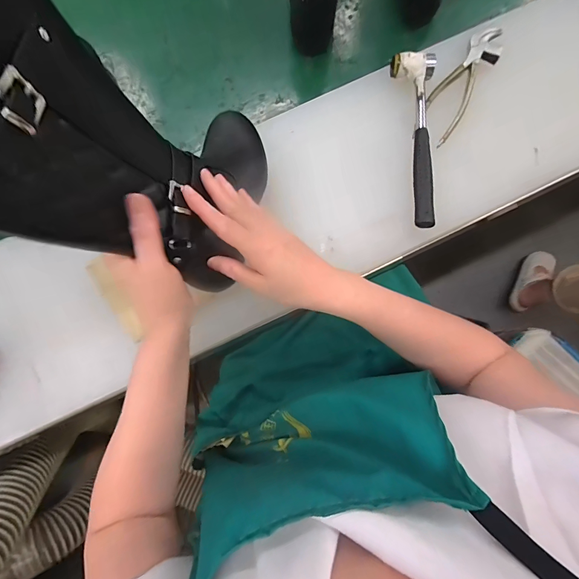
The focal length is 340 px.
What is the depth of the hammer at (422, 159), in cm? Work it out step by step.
Edge pixels: (417, 52), (417, 226)
Physical size parallel to the image plane ≈ 22.4 cm
Apparent size = 226 - 52 = 174 px
Depth = focal length × physical size / apparent size = 340 × 22.4 / 174 = 43.8 cm
